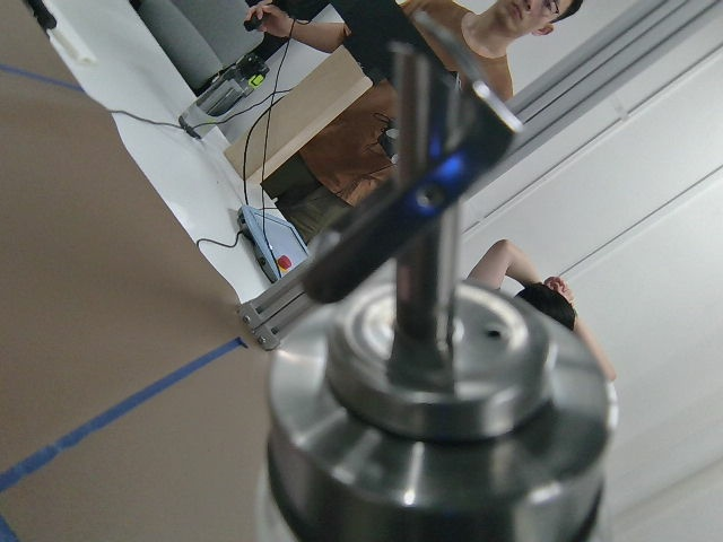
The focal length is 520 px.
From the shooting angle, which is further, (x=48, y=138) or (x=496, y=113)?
(x=48, y=138)

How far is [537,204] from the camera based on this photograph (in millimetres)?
2413

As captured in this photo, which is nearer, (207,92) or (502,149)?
(502,149)

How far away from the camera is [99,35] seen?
112.8cm

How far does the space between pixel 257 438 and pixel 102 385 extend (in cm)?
17.8

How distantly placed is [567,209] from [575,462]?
245.6cm

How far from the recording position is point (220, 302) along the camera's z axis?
65.4cm

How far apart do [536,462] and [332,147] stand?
5.222 feet

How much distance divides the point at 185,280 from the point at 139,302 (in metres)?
0.096

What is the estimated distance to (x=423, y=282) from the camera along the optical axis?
0.125 meters

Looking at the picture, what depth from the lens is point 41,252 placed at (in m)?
0.462

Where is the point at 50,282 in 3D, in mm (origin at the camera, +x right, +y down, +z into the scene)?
(-268, 12, 448)

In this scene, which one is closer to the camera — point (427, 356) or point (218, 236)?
point (427, 356)

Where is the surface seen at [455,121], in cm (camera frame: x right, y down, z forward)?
(2.0, -3.2, 11.2)

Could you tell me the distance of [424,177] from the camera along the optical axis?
0.115 m

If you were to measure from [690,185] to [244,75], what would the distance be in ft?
6.572

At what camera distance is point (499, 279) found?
1712 mm

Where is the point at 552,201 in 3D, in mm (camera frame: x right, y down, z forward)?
(871, -311, 2395)

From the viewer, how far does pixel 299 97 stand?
127.2 cm

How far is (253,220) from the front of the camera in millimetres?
1128

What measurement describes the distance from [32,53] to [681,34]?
0.748 m

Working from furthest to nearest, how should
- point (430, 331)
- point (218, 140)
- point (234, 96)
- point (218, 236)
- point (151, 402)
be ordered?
point (218, 140)
point (234, 96)
point (218, 236)
point (151, 402)
point (430, 331)

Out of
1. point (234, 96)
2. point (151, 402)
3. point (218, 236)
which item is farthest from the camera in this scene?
point (234, 96)
